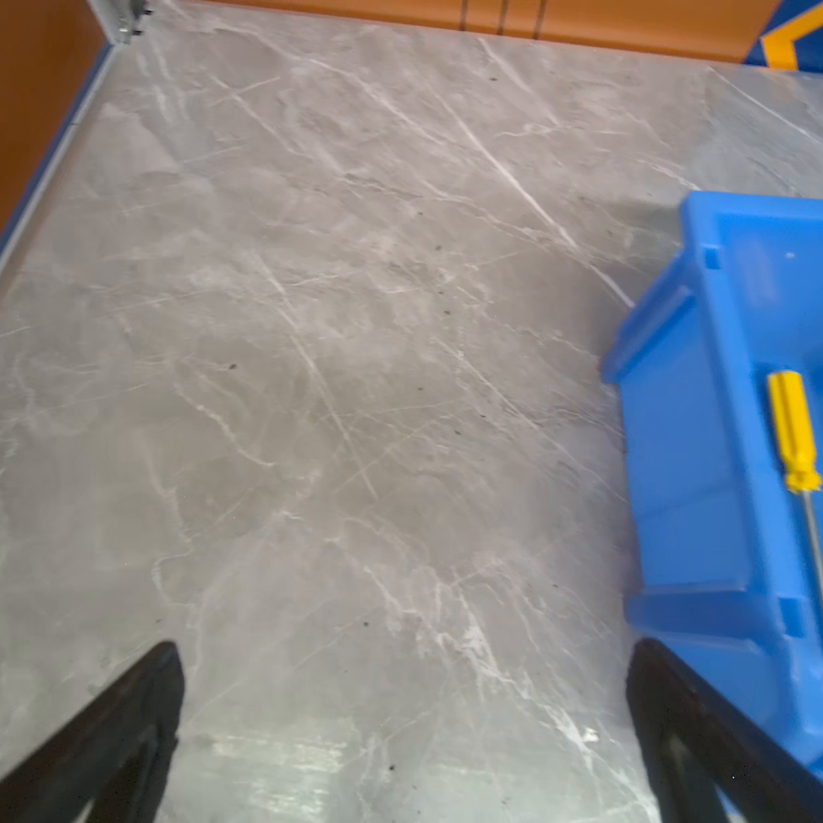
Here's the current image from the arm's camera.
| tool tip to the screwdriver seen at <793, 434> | 29 cm |
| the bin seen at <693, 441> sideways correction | right by 13 cm |
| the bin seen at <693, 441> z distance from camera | 21 cm |
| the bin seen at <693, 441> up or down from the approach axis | down |
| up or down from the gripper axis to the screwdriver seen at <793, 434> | down |
